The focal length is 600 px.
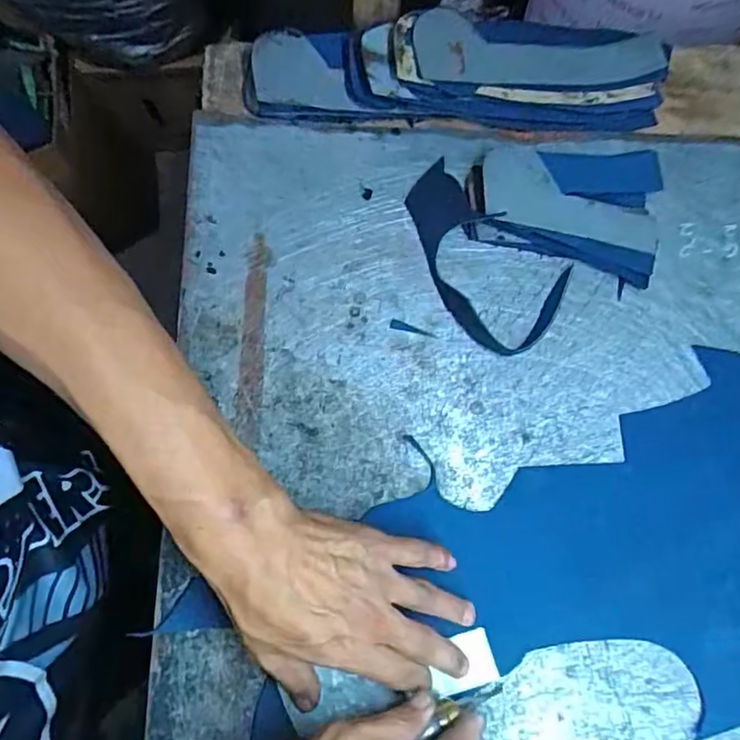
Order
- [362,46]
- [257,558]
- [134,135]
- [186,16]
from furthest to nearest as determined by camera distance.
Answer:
[134,135]
[186,16]
[362,46]
[257,558]

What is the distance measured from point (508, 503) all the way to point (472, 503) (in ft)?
0.082

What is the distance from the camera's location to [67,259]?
10.28 inches

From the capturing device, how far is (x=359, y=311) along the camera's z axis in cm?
44.0

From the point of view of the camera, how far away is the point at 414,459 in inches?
16.42

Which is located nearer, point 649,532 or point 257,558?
point 257,558

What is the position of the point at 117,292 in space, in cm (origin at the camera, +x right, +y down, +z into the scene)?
(-11.6, -3.5, 27.5)

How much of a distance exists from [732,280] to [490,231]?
191mm

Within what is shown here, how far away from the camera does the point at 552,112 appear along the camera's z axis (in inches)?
18.50

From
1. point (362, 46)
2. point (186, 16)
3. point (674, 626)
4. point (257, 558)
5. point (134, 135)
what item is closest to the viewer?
point (257, 558)

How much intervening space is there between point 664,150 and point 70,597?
57.3 cm

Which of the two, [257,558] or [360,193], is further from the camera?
[360,193]

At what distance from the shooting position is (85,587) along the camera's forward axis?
0.461 metres

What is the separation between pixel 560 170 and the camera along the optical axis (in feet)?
1.498

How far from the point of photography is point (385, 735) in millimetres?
316

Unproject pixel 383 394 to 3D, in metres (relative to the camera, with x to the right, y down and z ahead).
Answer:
(0.009, 0.017, 0.426)

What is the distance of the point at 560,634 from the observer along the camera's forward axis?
39.1 cm

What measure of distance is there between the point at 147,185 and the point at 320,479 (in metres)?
1.327

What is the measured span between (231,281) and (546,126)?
0.274m

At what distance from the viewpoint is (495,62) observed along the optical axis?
44.6cm

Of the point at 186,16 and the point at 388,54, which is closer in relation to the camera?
the point at 388,54

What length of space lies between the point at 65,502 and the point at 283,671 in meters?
0.251

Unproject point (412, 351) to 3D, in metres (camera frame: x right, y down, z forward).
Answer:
(0.031, -0.013, 0.435)
